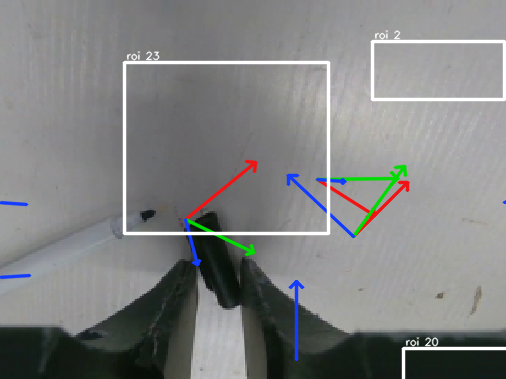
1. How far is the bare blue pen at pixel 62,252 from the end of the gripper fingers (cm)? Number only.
6.3
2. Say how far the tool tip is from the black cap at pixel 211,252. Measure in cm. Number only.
1.1
